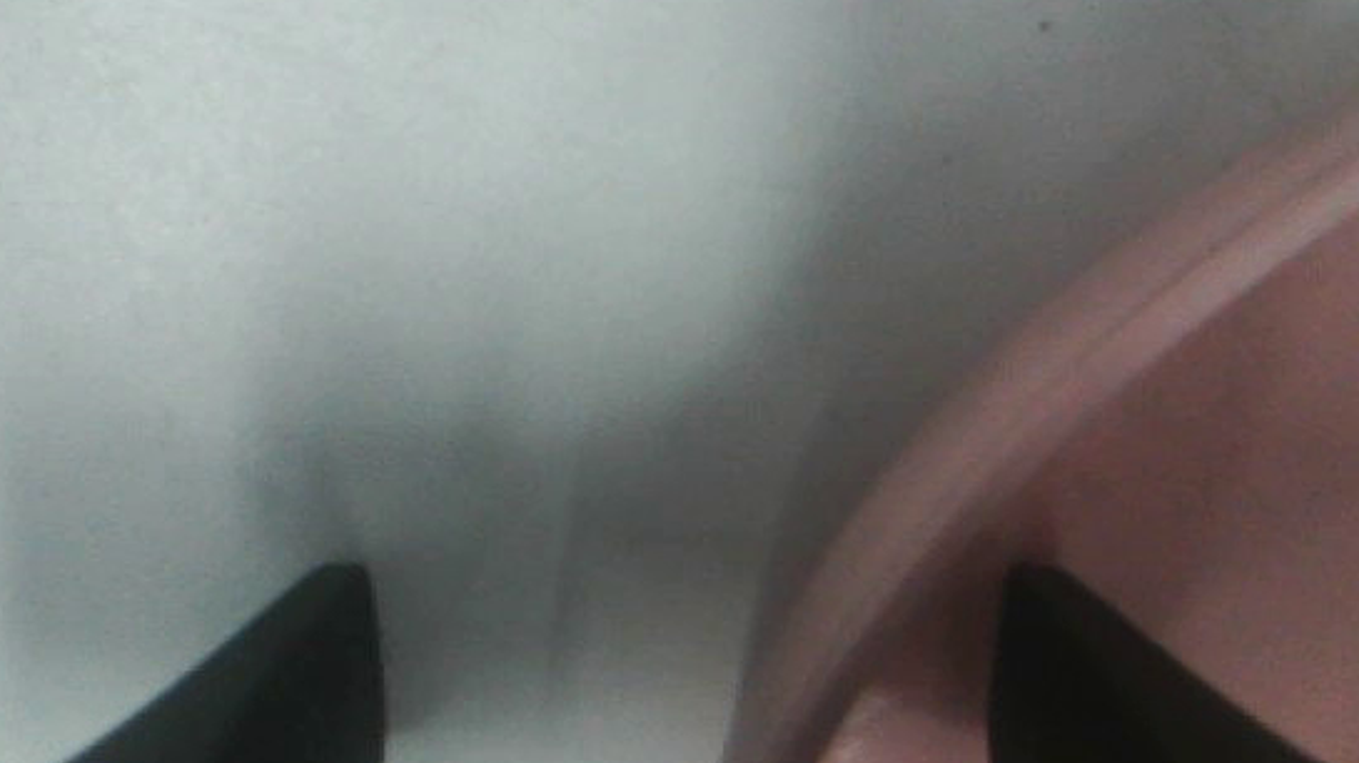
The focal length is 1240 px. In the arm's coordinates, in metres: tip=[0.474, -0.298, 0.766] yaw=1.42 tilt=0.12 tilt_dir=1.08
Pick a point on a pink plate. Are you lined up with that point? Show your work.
Pink plate: pixel (1133, 283)
Spot straight below the gripper: (679, 631)
Gap right in the picture: about 0.042 m
Gap up in the picture: about 0.035 m
Picture right, in the arm's axes = (cos(yaw), sin(yaw)) = (cos(1.42), sin(1.42)) = (0.150, 0.989)
Picture up, in the arm's axes = (-sin(yaw), cos(yaw)) = (-0.989, 0.150)
Move = gap right * picture right + gap up * picture up = 0.042 * (0.150, 0.989) + 0.035 * (-0.989, 0.150) = (-0.028, 0.047) m
Target = tip + move = (0.474, -0.298) + (-0.028, 0.047) = (0.446, -0.251) m
Distance to move = sqrt((-0.028)^2 + 0.047^2) = 0.055 m
Lined up (within 0.02 m)? 0.055 >= 0.02, so no
